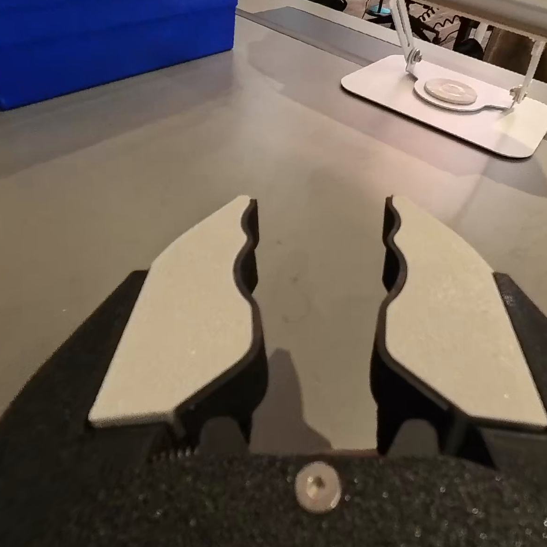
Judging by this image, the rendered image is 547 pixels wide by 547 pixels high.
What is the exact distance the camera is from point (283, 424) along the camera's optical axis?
18.0 centimetres

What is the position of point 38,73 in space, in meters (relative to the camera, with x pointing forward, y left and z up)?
(0.336, 0.198, 0.176)

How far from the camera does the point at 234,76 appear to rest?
0.41 meters

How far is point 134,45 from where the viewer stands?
374 mm

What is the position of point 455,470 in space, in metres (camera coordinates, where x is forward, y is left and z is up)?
(0.052, -0.025, -0.026)

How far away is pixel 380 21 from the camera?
8.029 feet

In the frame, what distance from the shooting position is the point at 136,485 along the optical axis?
0.06m

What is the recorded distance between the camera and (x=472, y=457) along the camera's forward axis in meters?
0.06

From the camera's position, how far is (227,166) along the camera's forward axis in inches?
11.94

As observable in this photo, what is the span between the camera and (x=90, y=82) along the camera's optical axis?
14.67 inches

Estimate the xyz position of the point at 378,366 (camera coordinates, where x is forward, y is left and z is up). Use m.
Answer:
(0.073, -0.021, -0.017)

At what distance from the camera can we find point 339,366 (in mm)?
197
